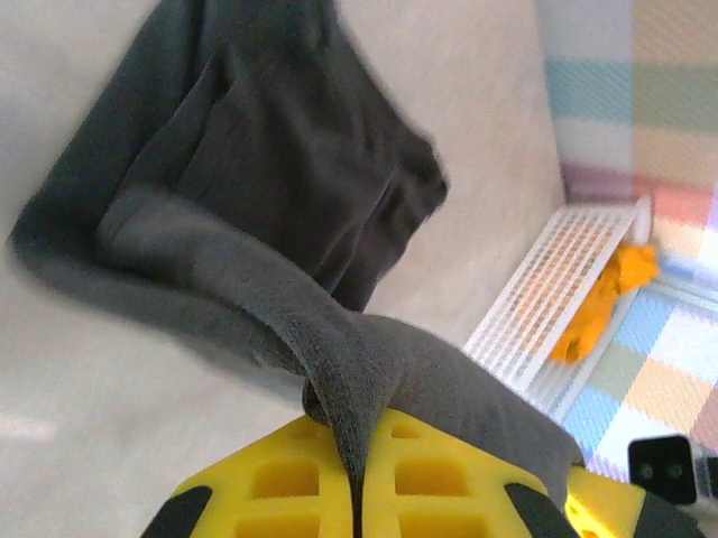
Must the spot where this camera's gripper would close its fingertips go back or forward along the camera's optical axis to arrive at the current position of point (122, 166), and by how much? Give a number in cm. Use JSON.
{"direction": "forward", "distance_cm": 11.8}

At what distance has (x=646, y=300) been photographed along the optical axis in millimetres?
729

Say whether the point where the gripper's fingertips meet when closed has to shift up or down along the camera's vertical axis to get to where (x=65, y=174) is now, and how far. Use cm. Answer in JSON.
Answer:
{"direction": "up", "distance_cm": 7.9}

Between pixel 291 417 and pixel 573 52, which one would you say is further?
pixel 573 52

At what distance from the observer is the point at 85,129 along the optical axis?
0.199 m

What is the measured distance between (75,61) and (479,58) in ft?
1.040

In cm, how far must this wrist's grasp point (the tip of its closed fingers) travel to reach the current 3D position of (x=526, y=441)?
10.5

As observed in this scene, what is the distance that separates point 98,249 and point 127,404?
0.371ft

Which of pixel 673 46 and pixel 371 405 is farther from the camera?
pixel 673 46

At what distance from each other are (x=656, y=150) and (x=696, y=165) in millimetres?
42

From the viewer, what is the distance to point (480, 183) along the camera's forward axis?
0.461 m

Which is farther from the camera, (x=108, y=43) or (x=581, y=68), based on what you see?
(x=581, y=68)

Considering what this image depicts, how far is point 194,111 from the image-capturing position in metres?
0.222

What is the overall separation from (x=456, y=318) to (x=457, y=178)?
18.5 centimetres

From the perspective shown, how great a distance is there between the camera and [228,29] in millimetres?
221

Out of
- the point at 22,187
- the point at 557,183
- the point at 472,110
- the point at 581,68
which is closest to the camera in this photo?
the point at 22,187

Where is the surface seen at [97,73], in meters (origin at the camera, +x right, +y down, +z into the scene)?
(-0.116, -0.089, 0.197)

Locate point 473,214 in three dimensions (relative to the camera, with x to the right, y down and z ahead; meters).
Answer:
(0.131, -0.060, 0.476)

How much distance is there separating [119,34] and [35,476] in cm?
24.1

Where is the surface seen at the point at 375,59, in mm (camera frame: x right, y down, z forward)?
(16, -146, 305)

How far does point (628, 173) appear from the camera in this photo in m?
0.557

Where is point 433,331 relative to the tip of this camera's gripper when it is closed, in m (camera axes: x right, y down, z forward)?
(0.093, 0.035, 0.417)

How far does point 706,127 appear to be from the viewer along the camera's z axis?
17.12 inches

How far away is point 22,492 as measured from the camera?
24.6 centimetres

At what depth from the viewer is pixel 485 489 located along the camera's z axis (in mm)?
61

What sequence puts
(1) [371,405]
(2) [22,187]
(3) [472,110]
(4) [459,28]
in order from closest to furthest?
(1) [371,405]
(2) [22,187]
(4) [459,28]
(3) [472,110]

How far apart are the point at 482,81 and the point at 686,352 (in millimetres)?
567
